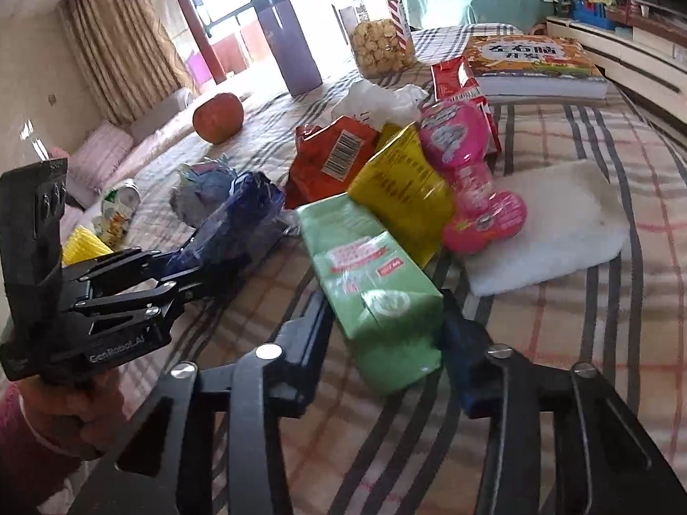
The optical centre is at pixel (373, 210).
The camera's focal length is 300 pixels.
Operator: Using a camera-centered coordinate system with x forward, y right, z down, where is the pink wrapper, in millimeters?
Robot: 127, 36, -18
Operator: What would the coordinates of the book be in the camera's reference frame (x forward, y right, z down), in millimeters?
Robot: 243, 156, -150
